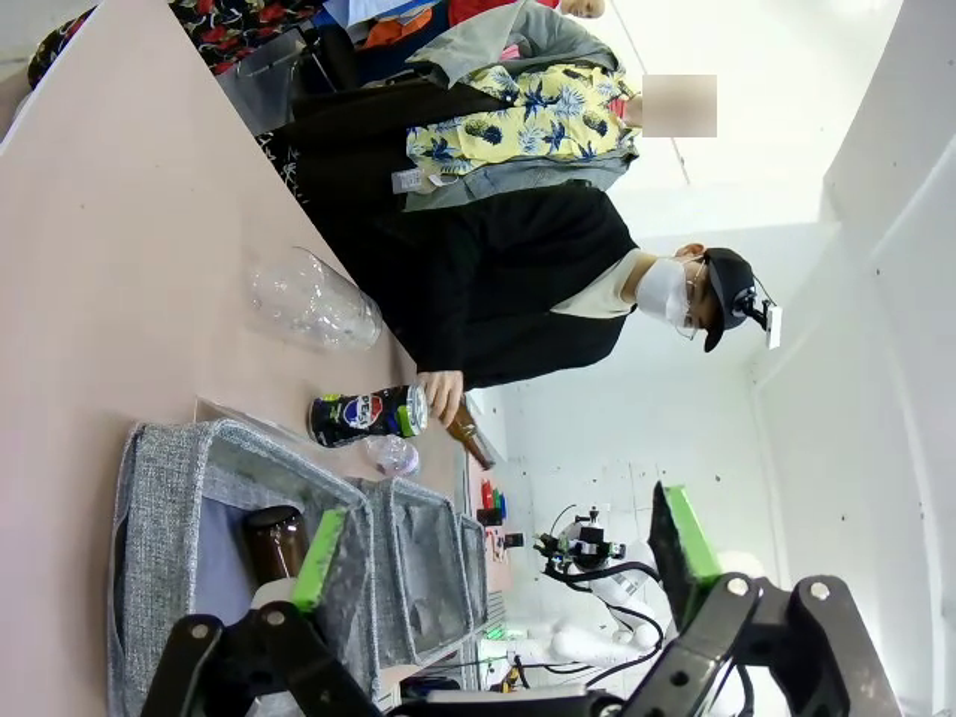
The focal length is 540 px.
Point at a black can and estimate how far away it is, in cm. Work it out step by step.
Pixel: (369, 414)
Edges: (306, 424), (426, 409)
Span in the image = sqrt((426 - 306)^2 + (424 - 409)^2) = 121 px
True span ≈ 13.8 cm
Distance from the camera = focal length * true span / span in the image = 540 * 13.8 / 121 = 61.6 cm
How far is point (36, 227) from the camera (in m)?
0.235
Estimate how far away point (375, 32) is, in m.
2.047
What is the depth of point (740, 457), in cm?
349.7
